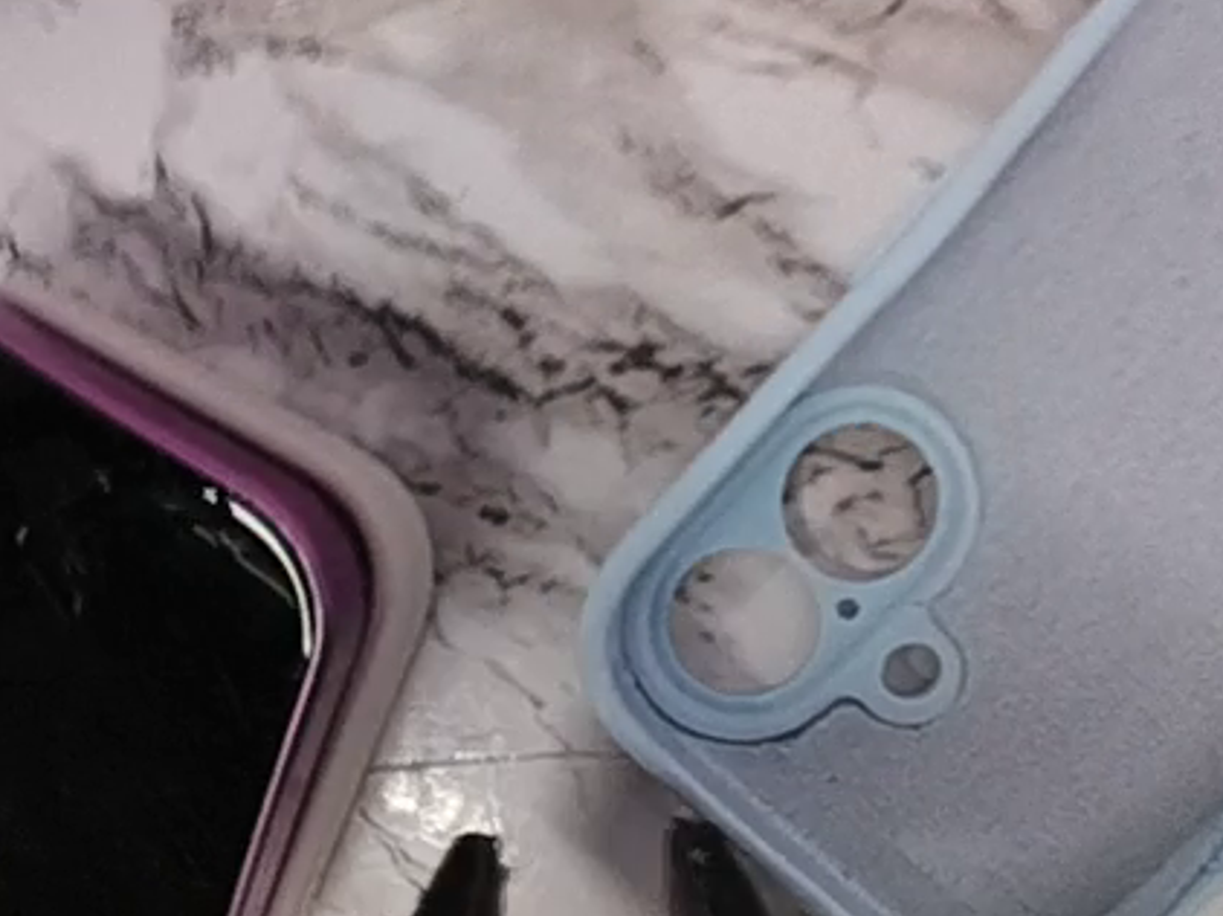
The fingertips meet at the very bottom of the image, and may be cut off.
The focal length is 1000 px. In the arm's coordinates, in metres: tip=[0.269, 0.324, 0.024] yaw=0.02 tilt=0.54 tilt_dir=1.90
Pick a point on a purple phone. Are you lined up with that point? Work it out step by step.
Purple phone: at (99, 610)
Spot straight below the gripper: (605, 831)
Offset right in the picture ≈ -0.049 m
Offset up in the picture ≈ 0.028 m
Picture right, in the arm's axes = (cos(yaw), sin(yaw)) = (cos(0.02), sin(0.02)) = (1.000, 0.020)
Picture up, in the arm's axes = (-sin(yaw), cos(yaw)) = (-0.020, 1.000)
Move = offset right * picture right + offset up * picture up = -0.049 * (1.000, 0.020) + 0.028 * (-0.020, 1.000) = (-0.050, 0.027) m
New position = tip + move = (0.269, 0.324) + (-0.050, 0.027) = (0.219, 0.351) m
Distance to move = sqrt((-0.050)^2 + 0.027^2) = 0.057 m
Lined up (within 0.02 m)? 0.057 >= 0.02, so no
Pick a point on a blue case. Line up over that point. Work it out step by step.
Blue case: at (1195, 340)
Spot straight below the gripper: (605, 831)
Offset right in the picture ≈ 0.065 m
Offset up in the picture ≈ 0.054 m
Picture right, in the arm's axes = (cos(yaw), sin(yaw)) = (cos(0.02), sin(0.02)) = (1.000, 0.020)
Picture up, in the arm's axes = (-sin(yaw), cos(yaw)) = (-0.020, 1.000)
Move = offset right * picture right + offset up * picture up = 0.065 * (1.000, 0.020) + 0.054 * (-0.020, 1.000) = (0.064, 0.055) m
New position = tip + move = (0.269, 0.324) + (0.064, 0.055) = (0.333, 0.379) m
Distance to move = sqrt(0.064^2 + 0.055^2) = 0.084 m
Lined up before the move (within 0.02 m)? 0.084 >= 0.02, so no
